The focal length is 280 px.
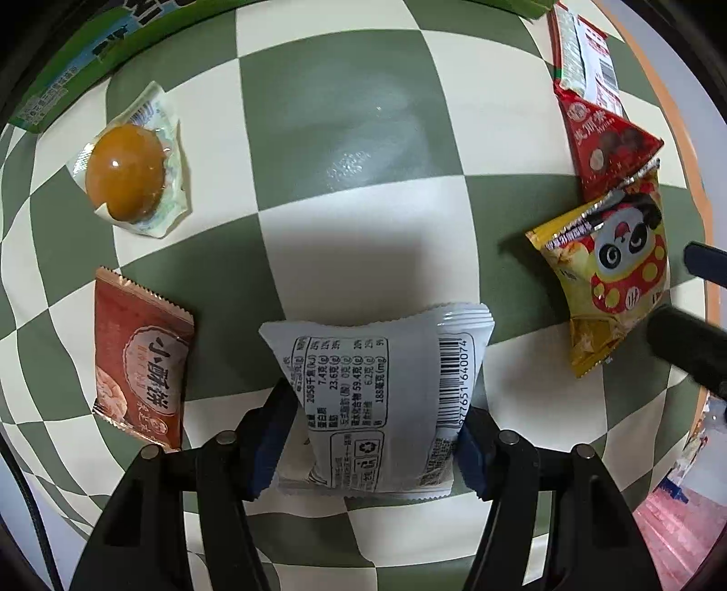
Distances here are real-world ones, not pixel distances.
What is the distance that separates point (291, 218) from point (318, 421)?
2.86 inches

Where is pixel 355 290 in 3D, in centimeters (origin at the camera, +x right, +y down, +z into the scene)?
(-0.5, -0.7, 10.3)

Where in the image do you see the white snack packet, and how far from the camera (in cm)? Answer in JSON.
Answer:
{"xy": [382, 391], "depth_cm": 8.5}

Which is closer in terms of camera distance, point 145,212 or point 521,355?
point 145,212

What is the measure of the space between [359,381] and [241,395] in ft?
0.203

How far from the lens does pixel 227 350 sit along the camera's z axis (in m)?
0.107

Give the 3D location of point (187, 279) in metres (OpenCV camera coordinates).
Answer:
(-0.077, -0.012, 0.101)

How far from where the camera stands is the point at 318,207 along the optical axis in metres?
0.096

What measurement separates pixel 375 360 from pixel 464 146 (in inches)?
3.47

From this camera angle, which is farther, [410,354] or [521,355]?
[521,355]

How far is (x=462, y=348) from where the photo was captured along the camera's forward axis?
0.091 meters

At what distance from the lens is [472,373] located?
0.088 m

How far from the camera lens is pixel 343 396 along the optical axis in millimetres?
85

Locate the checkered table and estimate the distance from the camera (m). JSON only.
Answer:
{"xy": [336, 127], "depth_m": 0.089}

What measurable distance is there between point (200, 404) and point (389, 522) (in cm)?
12.0

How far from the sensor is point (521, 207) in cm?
9.9

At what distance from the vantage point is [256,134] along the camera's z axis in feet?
0.283

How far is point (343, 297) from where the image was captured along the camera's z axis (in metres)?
0.104
